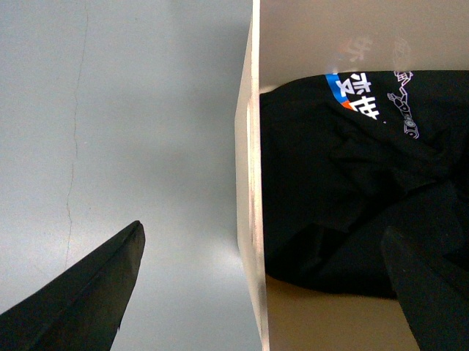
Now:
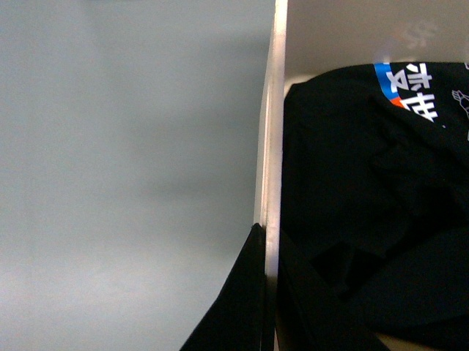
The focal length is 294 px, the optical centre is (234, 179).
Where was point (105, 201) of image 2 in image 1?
[61, 178]
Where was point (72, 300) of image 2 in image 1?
[32, 282]
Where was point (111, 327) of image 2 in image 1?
hidden
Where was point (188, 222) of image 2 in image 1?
[152, 196]
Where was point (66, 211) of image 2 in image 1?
[18, 190]
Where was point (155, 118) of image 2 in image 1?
[111, 88]
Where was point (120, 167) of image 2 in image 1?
[76, 141]
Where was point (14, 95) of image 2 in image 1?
out of view
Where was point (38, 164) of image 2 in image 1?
out of view
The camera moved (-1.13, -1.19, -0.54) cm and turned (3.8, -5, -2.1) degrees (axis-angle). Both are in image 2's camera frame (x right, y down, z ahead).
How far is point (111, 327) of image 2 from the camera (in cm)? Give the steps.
In image 1: hidden, so can't triangulate
Estimated depth ~ 32.4 cm
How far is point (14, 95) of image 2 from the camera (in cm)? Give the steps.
In image 1: out of view, so can't triangulate
Estimated depth ~ 36.5 cm
